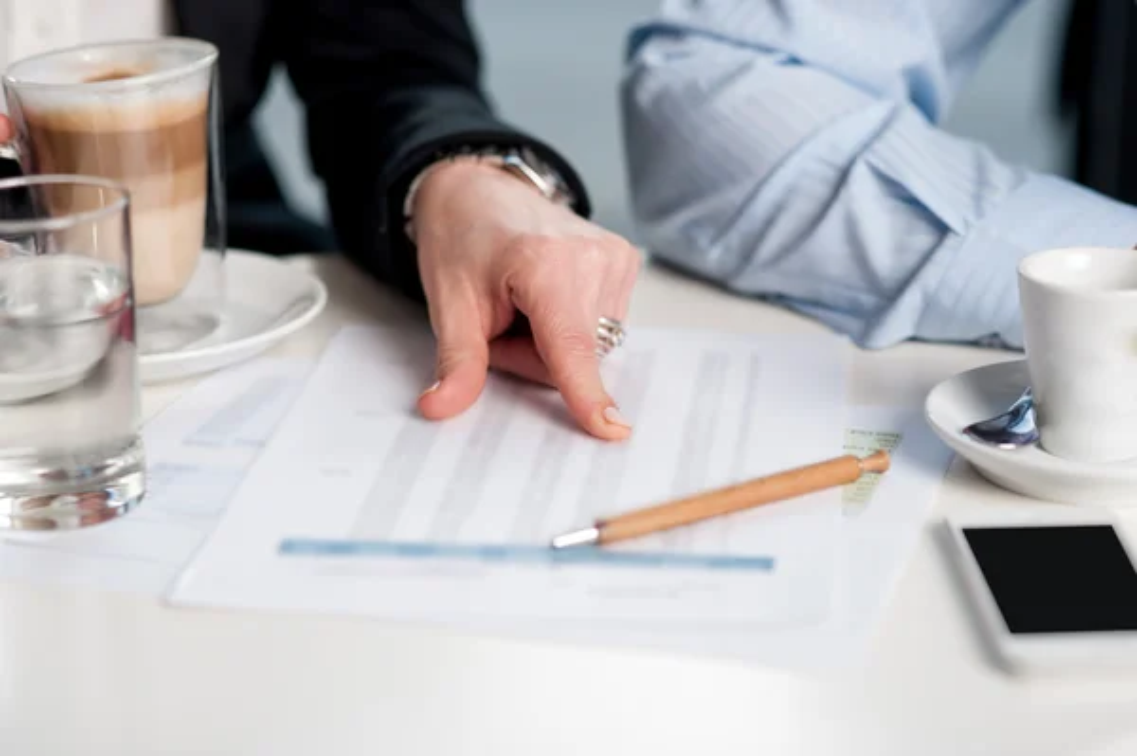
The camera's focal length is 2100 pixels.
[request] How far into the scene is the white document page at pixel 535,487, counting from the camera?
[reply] About 71.6 centimetres
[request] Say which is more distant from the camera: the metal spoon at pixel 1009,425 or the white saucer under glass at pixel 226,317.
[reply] The white saucer under glass
